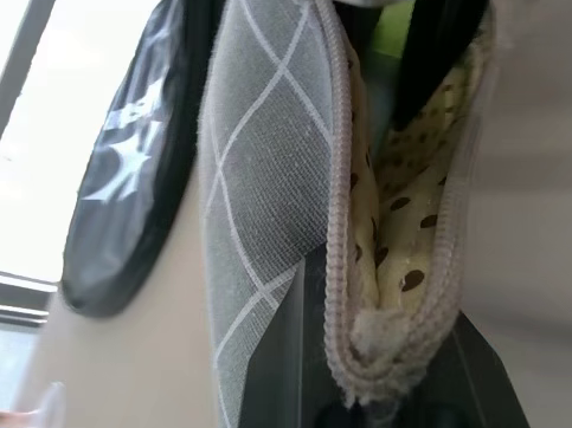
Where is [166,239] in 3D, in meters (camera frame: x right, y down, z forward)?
(-0.092, 0.020, 0.367)

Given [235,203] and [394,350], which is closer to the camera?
[394,350]

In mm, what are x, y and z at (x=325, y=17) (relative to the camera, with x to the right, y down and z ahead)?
(7, -36, 85)

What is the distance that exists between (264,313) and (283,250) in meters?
0.01

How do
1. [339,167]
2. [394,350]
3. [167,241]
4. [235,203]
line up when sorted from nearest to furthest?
[394,350] < [339,167] < [235,203] < [167,241]

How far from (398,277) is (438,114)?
5.8 centimetres

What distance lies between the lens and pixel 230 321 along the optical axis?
0.11 metres

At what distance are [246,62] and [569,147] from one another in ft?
0.33

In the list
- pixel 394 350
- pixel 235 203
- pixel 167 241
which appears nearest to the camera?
pixel 394 350

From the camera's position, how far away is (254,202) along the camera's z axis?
0.10 meters

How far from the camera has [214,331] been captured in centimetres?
11.3

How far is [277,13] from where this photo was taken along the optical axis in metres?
0.10

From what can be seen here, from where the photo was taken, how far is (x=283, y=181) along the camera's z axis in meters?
0.09

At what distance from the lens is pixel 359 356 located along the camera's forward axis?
6.0 cm

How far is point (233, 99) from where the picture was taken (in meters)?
0.11

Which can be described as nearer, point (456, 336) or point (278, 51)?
point (456, 336)

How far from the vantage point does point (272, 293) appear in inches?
3.73

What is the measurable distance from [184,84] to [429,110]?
0.928 ft

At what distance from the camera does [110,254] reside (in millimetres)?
408

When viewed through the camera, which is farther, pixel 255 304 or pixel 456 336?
pixel 255 304

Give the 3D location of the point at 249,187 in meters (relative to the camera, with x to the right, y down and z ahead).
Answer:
(-0.008, -0.006, 0.102)
